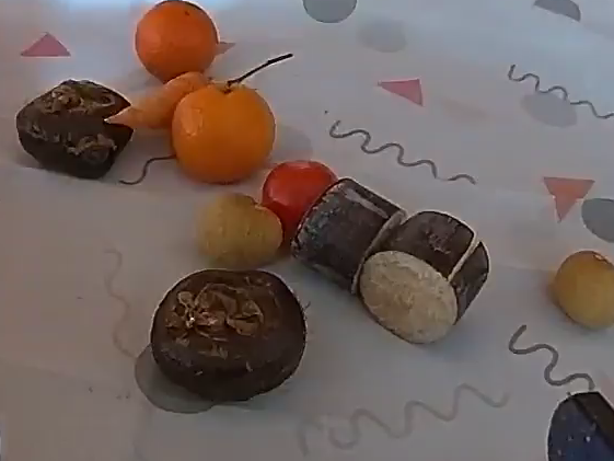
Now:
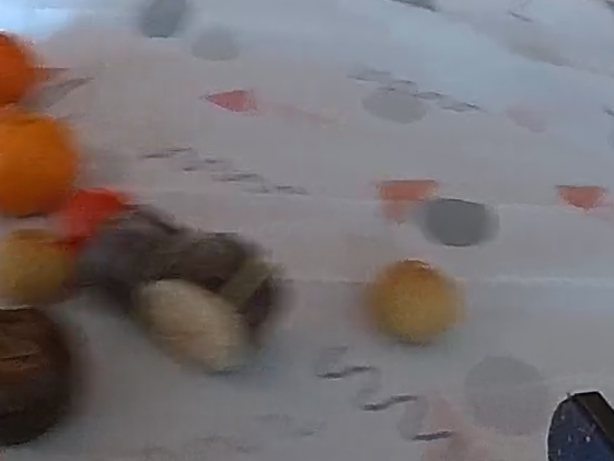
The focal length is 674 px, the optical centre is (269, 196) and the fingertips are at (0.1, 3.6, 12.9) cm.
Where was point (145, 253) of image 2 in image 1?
[362, 225]
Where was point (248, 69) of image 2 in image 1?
[415, 61]
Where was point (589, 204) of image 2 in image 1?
out of view
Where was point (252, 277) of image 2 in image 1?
[469, 256]
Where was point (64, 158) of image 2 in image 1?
[264, 129]
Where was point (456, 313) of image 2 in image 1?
out of view
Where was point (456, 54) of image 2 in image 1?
[602, 65]
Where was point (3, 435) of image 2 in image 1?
[222, 396]
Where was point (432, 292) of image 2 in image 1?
[611, 283]
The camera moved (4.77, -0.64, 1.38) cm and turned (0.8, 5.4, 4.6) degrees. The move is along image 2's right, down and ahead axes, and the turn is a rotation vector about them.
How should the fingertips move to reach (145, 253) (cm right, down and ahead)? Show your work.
In image 1: (362, 225)
Lens distortion: small
With the camera's turn undone = (362, 225) rotated by (-0.8, -5.4, -4.6) degrees = (300, 229)
Disparity in x = 300 - 145 = 155 px
Pixels from centre = 300 - 269 = 31 px
Depth = (focal length · move right - pixels from centre · move ahead) / disparity = (674 · 4.77 - 31 · 1.38) / 155 = (3214.98 - 42.78) / 155 = 3172.2 / 155 = 20.5 cm
Right of the camera = (x - centre x) · depth / focal length = (145 - 269) · 20.5 / 674 = -3.8 cm
Down from the camera = (y - centre y) · depth / focal length = (253 - 196) · 20.5 / 674 = 1.7 cm
From the fingertips = (right, down, depth) - fingertips = (-3.8, 1.7, 20.5) - (0.1, 3.6, 12.9) = (-3.9, -1.9, 7.6) cm
Between the fingers? no
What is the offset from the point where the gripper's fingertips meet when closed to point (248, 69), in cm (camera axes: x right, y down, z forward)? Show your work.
In image 1: (415, 61)
Lens distortion: small
With the camera's turn undone = (415, 61) rotated by (-0.8, -5.4, -4.6) degrees = (339, 64)
Disparity in x = 339 - 248 = 91 px
Pixels from centre = 339 - 269 = 70 px
Depth = (focal length · move right - pixels from centre · move ahead) / disparity = (674 · 4.77 - 70 · 1.38) / 91 = (3214.98 - 96.6) / 91 = 3118.38 / 91 = 34.3 cm
Right of the camera = (x - centre x) · depth / focal length = (248 - 269) · 34.3 / 674 = -1.1 cm
Down from the camera = (y - centre y) · depth / focal length = (69 - 196) · 34.3 / 674 = -6.5 cm
From the fingertips = (right, down, depth) - fingertips = (-1.1, -6.5, 34.3) - (0.1, 3.6, 12.9) = (-1.2, -10.1, 21.4) cm
Between the fingers? no
